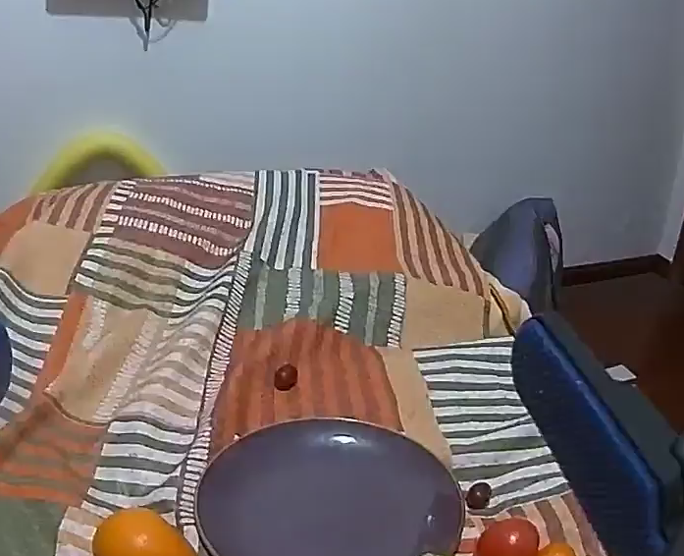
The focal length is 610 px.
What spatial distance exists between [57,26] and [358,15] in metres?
0.796

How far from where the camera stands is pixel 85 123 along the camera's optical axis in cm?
141.0

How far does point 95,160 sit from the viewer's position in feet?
4.719

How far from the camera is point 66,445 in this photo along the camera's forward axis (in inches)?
17.90

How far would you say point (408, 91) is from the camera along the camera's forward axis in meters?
1.651

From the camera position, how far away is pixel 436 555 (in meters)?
0.349

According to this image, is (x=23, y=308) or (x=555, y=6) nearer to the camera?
(x=23, y=308)

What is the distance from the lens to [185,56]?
4.644 ft

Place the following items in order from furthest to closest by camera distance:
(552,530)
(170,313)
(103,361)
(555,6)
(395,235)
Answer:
(555,6)
(395,235)
(170,313)
(103,361)
(552,530)

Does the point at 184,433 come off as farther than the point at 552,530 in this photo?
Yes

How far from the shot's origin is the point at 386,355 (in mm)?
654

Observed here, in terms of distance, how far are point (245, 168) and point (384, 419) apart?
3.860 ft

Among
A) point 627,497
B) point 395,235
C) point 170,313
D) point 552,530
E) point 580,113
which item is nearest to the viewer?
point 627,497

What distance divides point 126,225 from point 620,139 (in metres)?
1.855

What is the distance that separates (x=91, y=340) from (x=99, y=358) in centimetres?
5.5

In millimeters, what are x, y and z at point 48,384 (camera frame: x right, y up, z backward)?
(-269, -112, -519)

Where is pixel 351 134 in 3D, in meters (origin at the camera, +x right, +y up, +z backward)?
(0.030, 0.399, -1.654)

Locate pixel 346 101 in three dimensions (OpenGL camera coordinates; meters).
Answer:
(0.017, 0.479, -1.606)

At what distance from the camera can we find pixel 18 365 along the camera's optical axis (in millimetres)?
522

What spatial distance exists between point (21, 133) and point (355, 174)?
934 mm

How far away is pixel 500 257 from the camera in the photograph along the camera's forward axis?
1.746m

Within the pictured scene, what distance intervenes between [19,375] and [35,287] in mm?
138
